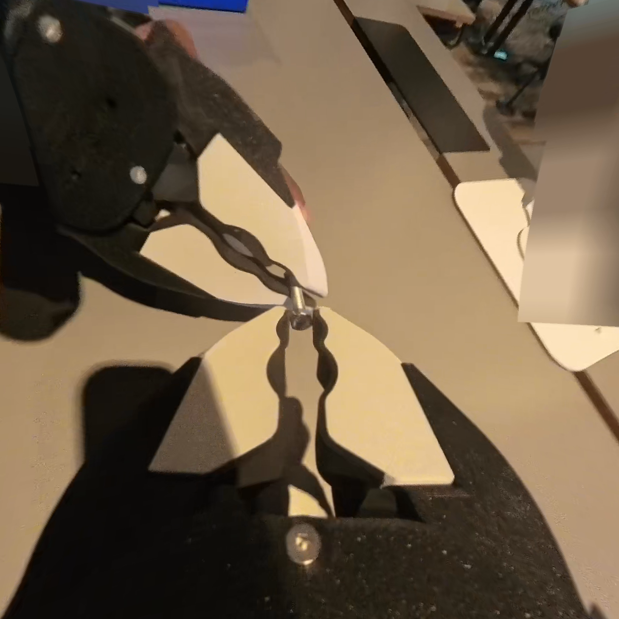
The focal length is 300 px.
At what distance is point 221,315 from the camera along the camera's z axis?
205 millimetres

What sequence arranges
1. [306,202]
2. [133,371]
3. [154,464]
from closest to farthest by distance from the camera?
[154,464] < [133,371] < [306,202]

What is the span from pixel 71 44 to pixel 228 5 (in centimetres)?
35.3

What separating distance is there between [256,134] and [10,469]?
0.622ft

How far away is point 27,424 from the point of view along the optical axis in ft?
0.480

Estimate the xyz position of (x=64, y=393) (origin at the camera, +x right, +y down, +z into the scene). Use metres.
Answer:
(-0.132, 0.045, 0.157)

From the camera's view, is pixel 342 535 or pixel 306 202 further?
pixel 306 202

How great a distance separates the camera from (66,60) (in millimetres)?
102

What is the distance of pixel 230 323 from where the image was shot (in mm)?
204

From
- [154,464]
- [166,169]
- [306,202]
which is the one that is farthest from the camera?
[306,202]

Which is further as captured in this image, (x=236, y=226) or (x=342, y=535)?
(x=236, y=226)

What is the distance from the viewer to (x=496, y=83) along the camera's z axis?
11.904 feet

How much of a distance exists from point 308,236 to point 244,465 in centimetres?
11.1

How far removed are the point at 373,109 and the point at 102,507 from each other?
1.417 feet

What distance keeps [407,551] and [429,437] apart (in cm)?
2.7

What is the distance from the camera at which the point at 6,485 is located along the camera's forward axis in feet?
0.439

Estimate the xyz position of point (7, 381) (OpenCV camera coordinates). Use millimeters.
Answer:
(-157, 37, 151)

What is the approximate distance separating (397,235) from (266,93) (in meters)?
0.197

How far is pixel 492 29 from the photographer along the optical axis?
378.6cm

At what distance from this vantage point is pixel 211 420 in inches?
2.78

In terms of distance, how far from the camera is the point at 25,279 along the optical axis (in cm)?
17.5

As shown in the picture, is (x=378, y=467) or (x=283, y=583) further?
(x=378, y=467)

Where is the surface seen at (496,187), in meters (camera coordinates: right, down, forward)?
(0.222, -0.144, 0.379)
